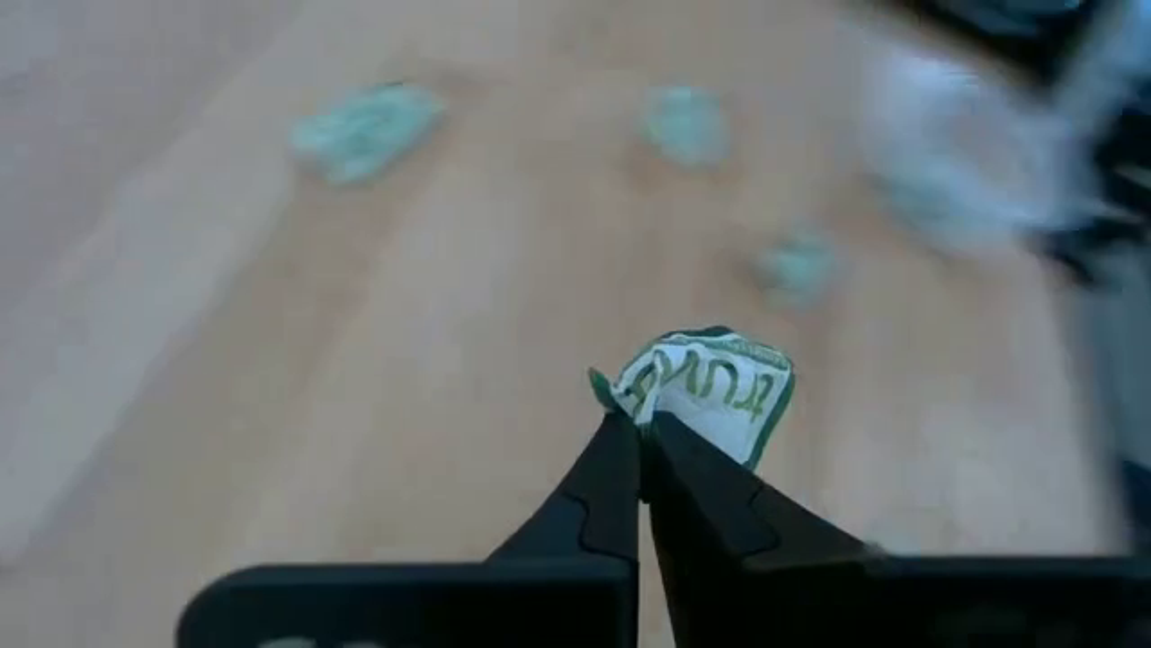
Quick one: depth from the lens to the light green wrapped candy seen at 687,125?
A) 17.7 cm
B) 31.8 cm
B
